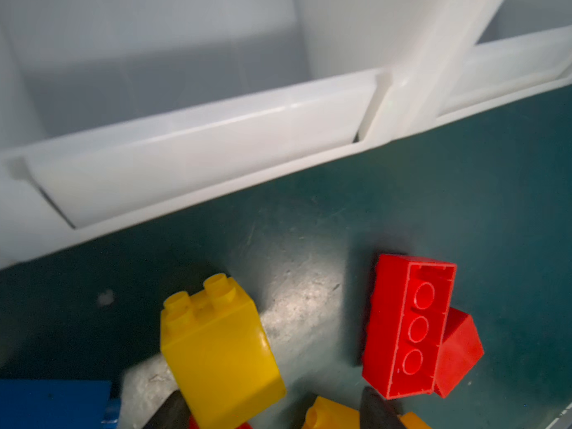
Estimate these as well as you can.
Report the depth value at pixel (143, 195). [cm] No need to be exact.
7
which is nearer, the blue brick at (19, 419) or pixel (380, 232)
blue brick at (19, 419)
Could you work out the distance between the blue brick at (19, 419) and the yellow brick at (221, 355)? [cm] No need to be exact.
6
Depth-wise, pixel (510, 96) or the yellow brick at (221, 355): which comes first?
yellow brick at (221, 355)
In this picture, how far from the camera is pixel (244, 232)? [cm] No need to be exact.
12
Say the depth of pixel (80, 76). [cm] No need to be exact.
9
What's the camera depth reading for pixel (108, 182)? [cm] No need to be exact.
6
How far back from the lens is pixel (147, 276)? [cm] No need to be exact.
11
